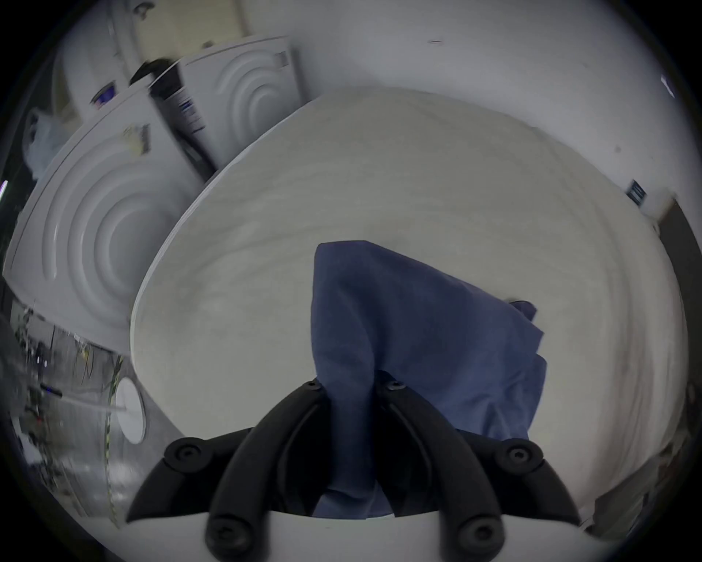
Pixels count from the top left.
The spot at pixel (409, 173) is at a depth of 30.2 cm.
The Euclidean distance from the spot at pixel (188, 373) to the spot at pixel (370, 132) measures 54.3 cm.
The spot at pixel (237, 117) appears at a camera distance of 46.5 cm.
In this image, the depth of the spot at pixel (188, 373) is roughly 20.1 cm.
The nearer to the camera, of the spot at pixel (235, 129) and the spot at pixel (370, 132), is the spot at pixel (370, 132).
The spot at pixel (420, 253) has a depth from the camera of 23.6 cm.
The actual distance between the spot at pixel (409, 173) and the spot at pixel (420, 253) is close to 15.8 cm.
